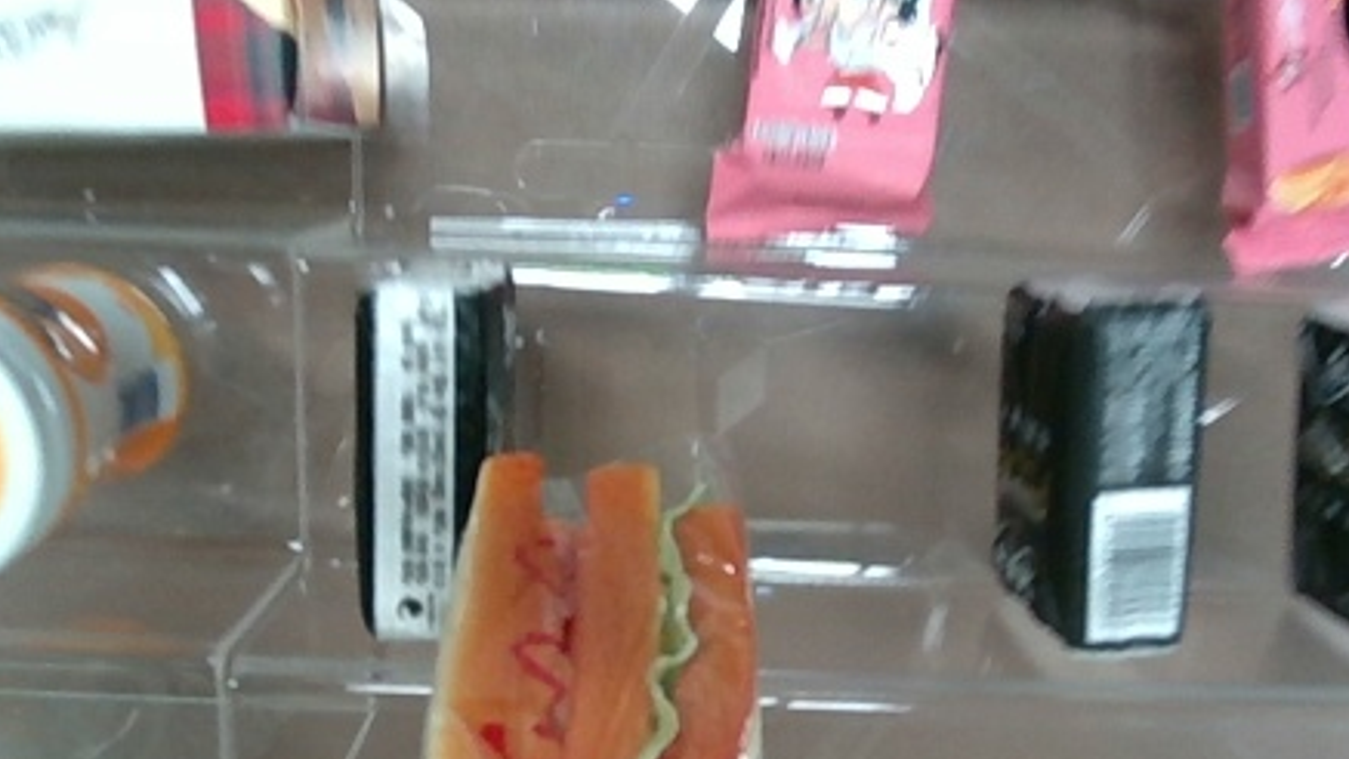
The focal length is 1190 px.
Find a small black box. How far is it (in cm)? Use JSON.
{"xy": [1103, 356], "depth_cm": 23.1}
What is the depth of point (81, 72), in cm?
24.3
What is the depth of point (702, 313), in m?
0.365
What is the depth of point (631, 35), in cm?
34.6
